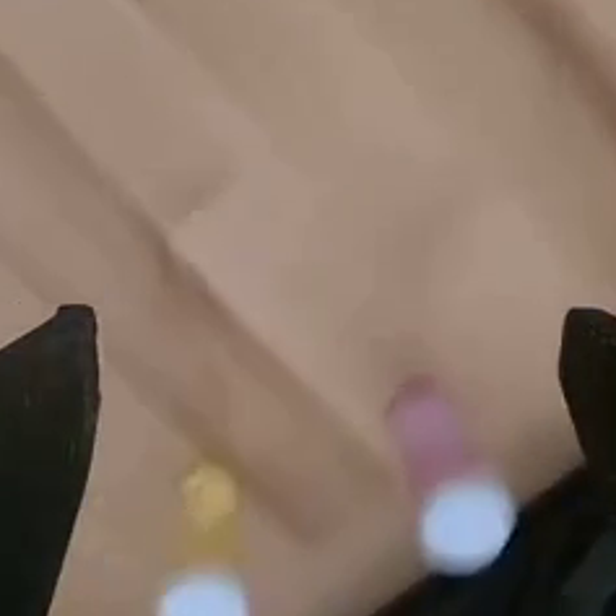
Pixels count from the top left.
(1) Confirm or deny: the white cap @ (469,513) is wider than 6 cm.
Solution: no
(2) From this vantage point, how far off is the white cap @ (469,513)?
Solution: 23.7 cm
